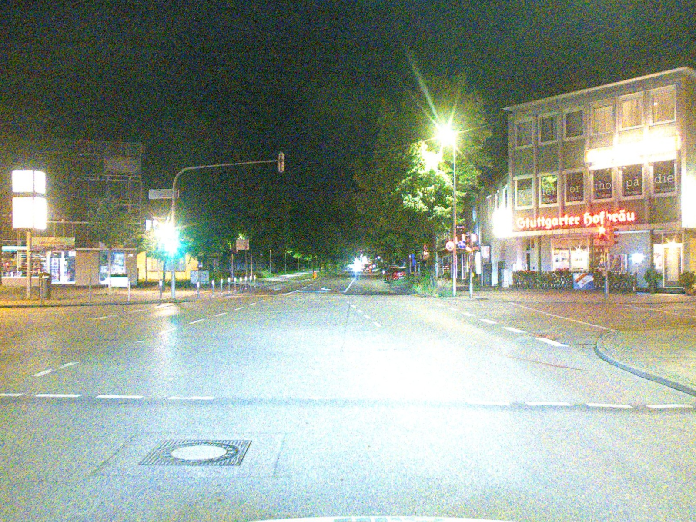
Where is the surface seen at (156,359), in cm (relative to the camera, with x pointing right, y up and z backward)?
(-313, -152, -1151)

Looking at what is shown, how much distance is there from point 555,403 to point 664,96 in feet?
101

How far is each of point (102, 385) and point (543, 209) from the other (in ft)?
110

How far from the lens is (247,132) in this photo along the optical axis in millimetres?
68197

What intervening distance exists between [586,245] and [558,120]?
8857 mm

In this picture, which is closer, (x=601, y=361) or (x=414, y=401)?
(x=414, y=401)

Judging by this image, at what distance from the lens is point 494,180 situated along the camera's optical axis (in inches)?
1904

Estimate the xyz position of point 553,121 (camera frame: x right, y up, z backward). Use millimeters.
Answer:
(11431, 7408, -38962)

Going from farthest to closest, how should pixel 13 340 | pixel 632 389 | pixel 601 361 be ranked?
pixel 13 340 > pixel 601 361 > pixel 632 389

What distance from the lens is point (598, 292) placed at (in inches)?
1353

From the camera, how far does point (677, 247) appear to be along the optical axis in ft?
122

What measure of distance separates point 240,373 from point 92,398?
240 centimetres

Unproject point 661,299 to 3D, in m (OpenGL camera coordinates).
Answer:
(13.57, -1.56, -30.29)

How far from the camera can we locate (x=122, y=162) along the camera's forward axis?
52150mm

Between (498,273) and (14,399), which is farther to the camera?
(498,273)

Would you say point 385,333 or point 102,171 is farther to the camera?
point 102,171

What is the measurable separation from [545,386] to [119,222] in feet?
100

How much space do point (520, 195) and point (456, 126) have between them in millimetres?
5265

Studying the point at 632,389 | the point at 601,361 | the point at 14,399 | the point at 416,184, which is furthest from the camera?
the point at 416,184

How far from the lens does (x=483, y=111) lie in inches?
1535

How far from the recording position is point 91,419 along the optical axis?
698 centimetres

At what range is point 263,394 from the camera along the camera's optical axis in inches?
330

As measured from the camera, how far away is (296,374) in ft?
32.4
